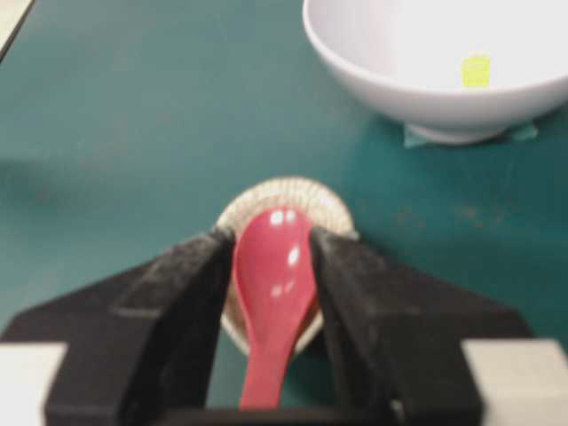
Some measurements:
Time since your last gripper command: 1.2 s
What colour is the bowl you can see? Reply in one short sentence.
The bowl is white.

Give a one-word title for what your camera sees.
Kitchenware

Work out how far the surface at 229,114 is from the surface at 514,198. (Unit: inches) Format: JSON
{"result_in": 6.7}

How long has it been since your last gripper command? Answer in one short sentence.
It has been 1.2 s since my last gripper command.

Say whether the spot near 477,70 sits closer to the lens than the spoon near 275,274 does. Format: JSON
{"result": false}

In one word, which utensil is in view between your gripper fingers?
Spoon

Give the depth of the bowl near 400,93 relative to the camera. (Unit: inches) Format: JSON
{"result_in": 9.3}

